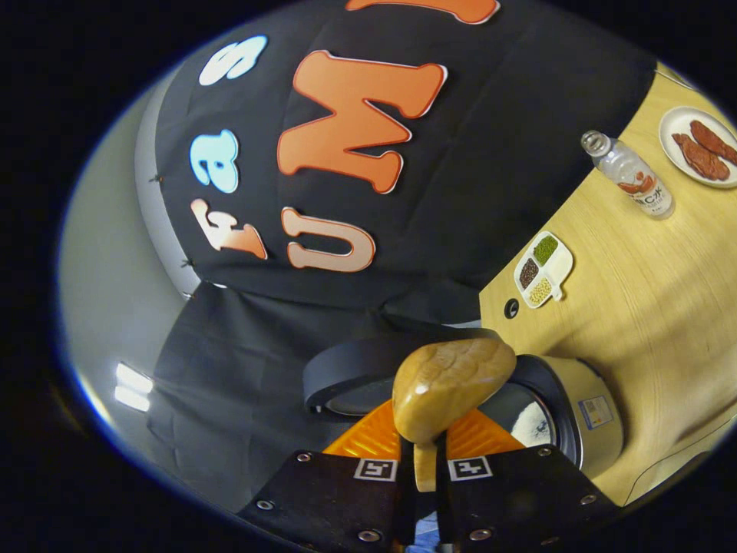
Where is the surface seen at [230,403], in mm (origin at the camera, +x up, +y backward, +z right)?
(-543, -738, -579)

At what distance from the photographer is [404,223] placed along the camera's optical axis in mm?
635

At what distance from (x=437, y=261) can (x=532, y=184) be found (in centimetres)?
38.7

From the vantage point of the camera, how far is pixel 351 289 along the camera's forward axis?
96.1 centimetres

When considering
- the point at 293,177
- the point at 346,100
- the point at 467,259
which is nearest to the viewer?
the point at 346,100

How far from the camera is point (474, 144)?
40.4 centimetres

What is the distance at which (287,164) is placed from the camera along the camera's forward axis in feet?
1.740

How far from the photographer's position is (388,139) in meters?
0.441

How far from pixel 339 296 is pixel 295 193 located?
0.541 m

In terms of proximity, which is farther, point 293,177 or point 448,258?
point 448,258

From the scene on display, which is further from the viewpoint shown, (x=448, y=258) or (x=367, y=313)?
(x=367, y=313)

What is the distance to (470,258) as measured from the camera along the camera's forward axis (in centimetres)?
68.9

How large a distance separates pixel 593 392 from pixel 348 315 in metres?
0.986

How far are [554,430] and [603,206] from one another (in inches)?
18.16

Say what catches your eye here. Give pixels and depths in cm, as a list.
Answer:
- wooden spoon [451, 388]: 7.5 cm

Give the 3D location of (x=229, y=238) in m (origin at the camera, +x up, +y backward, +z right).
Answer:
(0.160, -0.825, -0.536)

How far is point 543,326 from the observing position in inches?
16.54

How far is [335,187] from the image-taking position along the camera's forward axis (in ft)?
1.886
